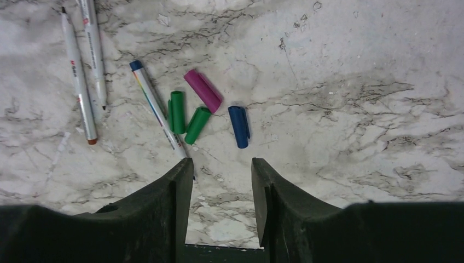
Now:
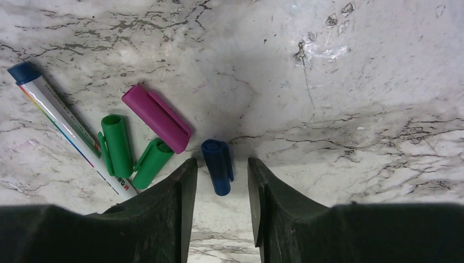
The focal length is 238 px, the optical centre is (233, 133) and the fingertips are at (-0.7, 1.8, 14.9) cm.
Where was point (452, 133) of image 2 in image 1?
[397, 94]
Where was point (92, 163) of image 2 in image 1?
[161, 123]
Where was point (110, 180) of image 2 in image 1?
[171, 137]
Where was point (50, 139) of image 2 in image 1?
[138, 111]
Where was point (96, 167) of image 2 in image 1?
[163, 126]
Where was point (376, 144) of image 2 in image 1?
[345, 105]
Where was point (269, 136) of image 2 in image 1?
[271, 102]
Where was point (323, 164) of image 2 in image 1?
[311, 124]
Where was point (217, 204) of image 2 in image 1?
[240, 163]
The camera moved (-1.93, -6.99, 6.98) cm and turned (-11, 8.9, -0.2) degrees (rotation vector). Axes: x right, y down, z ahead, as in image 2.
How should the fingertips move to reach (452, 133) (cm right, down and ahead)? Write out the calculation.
In image 1: (397, 94)
Lens distortion: small
Without the rotation = (397, 94) rotated by (11, -8.9, 0.2) degrees = (354, 51)
Shift in x = 354 - 452 = -98 px
Pixels from centre = 354 - 233 = 121 px
Depth = (focal length * move right - pixels from centre * move ahead) / shift = (238 * (-1.93) - 121 * 6.98) / (-98) = (-459.34 - 844.58) / (-98) = -1303.92 / (-98) = 13.3 cm
Right of the camera ≈ 12.4 cm
Down from the camera ≈ 0.0 cm
Offset = (right, down, depth) - fingertips = (12.4, 0.0, 13.3) - (-0.7, 1.8, 14.9) = (13.1, -1.8, -1.6) cm
Between the fingers? no
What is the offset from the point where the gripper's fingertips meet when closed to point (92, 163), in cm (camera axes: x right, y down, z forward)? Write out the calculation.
In image 1: (161, 123)
Lens distortion: small
Without the rotation = (161, 123) rotated by (11, -8.9, 0.2) degrees = (116, 74)
Shift in y = 74 - 163 = -89 px
Pixels from centre = 74 - 133 = -59 px
Depth = (focal length * move down - pixels from centre * move ahead) / shift = (238 * (-6.99) - (-59) * 6.98) / (-89) = (-1663.62 - (-411.82)) / (-89) = -1251.8 / (-89) = 14.1 cm
Right of the camera = (x - centre x) * depth / focal length = (92 - 233) * 14.1 / 238 = -8.4 cm
Down from the camera = (y - centre y) * depth / focal length = (163 - 133) * 14.1 / 238 = 1.8 cm
Offset = (right, down, depth) - fingertips = (-8.4, 1.8, 14.1) - (-0.7, 1.8, 14.9) = (-7.7, 0.0, -0.8) cm
Between the fingers? no
